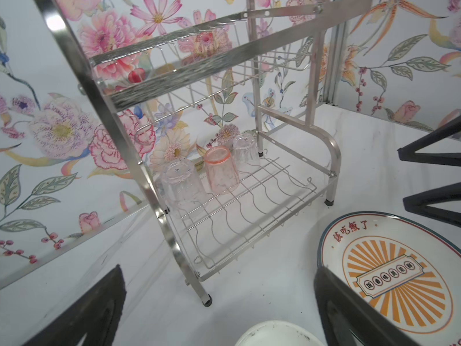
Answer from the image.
How far would the fingers have to move in a straight line to touch the dish rack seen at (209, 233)? A rough figure will do. Tell me briefly.
34 centimetres from the fingertips.

